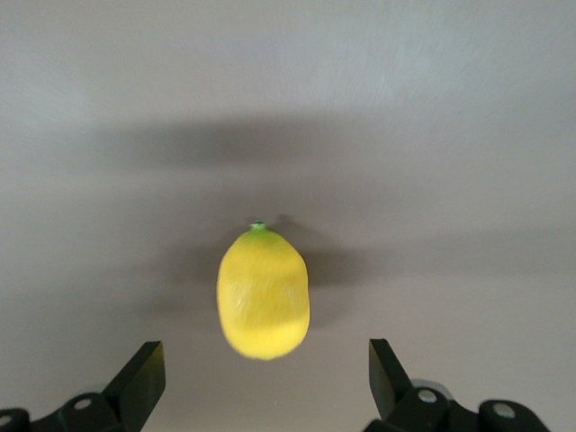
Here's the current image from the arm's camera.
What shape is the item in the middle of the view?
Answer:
A rounded oval, narrower at the top
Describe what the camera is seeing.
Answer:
A yellow lemon with a green tip sits alone on a plain, pale grey surface. Two black gripper fingers reach in from the bottom corners, and soft shadows fall across the surface.
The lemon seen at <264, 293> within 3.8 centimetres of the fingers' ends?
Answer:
No
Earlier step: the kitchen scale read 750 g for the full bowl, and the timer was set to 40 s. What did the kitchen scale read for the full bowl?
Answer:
The kitchen scale read 750 g.
